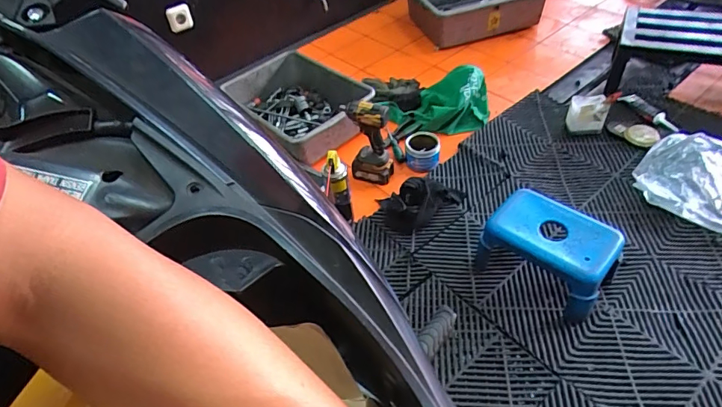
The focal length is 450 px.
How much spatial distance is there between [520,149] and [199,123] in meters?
1.260

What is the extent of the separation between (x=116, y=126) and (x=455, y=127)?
1.289m

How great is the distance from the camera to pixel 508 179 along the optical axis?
4.351ft

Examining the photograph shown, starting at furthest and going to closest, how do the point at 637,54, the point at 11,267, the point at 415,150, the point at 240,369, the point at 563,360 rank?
the point at 637,54
the point at 415,150
the point at 563,360
the point at 240,369
the point at 11,267

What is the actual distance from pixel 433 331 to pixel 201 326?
42.6cm

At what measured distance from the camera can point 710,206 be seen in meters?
1.159

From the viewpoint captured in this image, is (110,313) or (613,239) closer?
(110,313)

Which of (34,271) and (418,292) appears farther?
(418,292)

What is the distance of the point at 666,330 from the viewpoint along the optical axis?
0.973 metres

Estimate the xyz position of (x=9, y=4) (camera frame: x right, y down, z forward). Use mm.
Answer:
(-307, -173, 395)

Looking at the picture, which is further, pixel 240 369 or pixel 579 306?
pixel 579 306

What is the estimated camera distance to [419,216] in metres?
1.206

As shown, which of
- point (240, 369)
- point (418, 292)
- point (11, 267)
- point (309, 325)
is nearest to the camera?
point (11, 267)

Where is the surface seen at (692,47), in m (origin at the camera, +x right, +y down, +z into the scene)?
(1.118, -0.525, 1.524)

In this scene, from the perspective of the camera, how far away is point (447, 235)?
1.187 metres

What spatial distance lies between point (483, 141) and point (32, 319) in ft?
4.516

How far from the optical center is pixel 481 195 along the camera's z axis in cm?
129.3

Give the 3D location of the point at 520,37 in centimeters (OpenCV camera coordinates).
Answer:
(67.3, -69.9, 190.8)

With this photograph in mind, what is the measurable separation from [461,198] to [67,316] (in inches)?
46.23

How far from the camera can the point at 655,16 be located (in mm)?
1617

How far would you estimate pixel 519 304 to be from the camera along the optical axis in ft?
3.417

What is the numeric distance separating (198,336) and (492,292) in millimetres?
949

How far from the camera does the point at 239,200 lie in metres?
0.299
